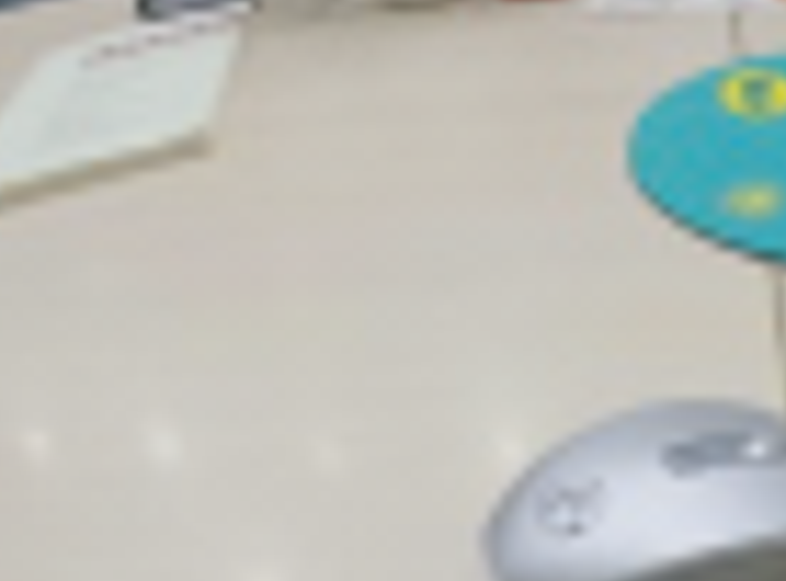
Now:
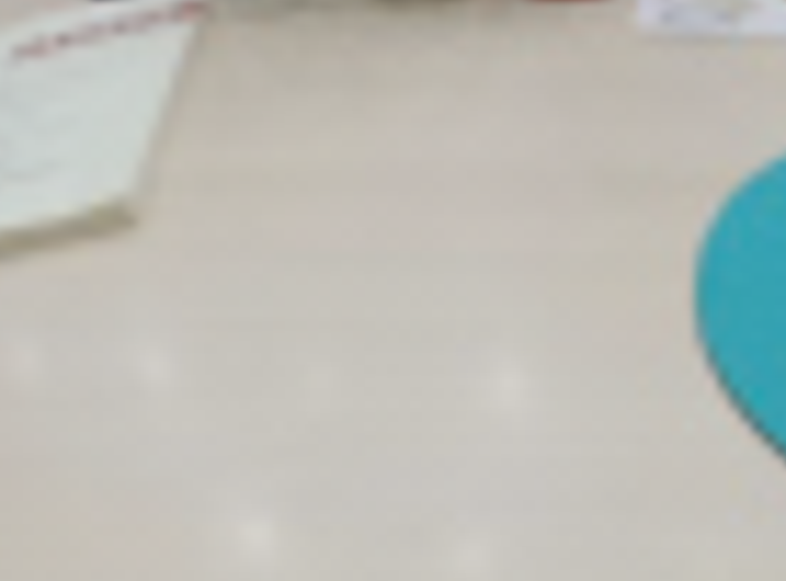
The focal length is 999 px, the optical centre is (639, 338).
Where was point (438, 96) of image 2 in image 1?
[438, 61]
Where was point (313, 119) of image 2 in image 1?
[343, 81]
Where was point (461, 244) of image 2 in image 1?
[460, 140]
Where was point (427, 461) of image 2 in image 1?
[440, 250]
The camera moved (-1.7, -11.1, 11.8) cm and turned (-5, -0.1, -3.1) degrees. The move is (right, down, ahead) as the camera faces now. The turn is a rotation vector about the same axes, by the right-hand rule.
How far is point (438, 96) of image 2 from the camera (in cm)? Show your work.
Same point in image 1: (438, 61)
Lens distortion: too large to triangulate
Depth ≈ 43.6 cm
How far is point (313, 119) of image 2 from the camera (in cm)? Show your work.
Same point in image 1: (343, 81)
Lens distortion: too large to triangulate
Depth ≈ 42.8 cm
